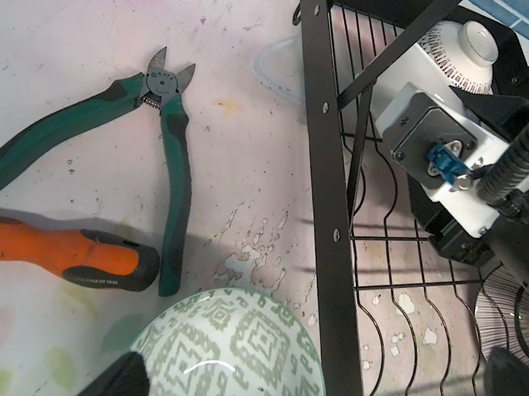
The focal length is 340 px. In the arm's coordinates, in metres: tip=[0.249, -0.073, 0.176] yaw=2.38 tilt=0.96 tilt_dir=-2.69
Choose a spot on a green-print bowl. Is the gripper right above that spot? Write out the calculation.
Green-print bowl: at (228, 349)
Where the gripper would land: (198, 345)
Offset right in the picture ≈ 0.020 m
Offset up in the picture ≈ -0.003 m
Picture right, in the arm's axes = (cos(yaw), sin(yaw)) = (cos(2.38), sin(2.38)) = (-0.724, 0.690)
Picture up, in the arm's axes = (-sin(yaw), cos(yaw)) = (-0.690, -0.724)
Move = offset right × picture right + offset up × picture up = 0.020 × (-0.724, 0.690) + (-0.003) × (-0.690, -0.724) = (-0.012, 0.016) m
Target = tip + move = (0.249, -0.073) + (-0.012, 0.016) = (0.237, -0.057) m
Length of the move = √((-0.012)² + 0.016²) = 0.02000 m
Lined up (within 0.02 m)? 0.02000 ≥ 0.02, so no
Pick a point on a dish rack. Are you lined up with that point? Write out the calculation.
Dish rack: at (398, 334)
Where the gripper would land: (198, 345)
Offset right in the picture ≈ 0.170 m
Offset up in the picture ≈ 0.003 m
Picture right, in the arm's axes = (cos(yaw), sin(yaw)) = (cos(2.38), sin(2.38)) = (-0.724, 0.690)
Picture up, in the arm's axes = (-sin(yaw), cos(yaw)) = (-0.690, -0.724)
Move = offset right × picture right + offset up × picture up = 0.170 × (-0.724, 0.690) + 0.003 × (-0.690, -0.724) = (-0.125, 0.115) m
Target = tip + move = (0.249, -0.073) + (-0.125, 0.115) = (0.124, 0.042) m
Length of the move = √((-0.125)² + 0.115²) = 0.170 m
Lined up (within 0.02 m)? 0.170 ≥ 0.02, so no
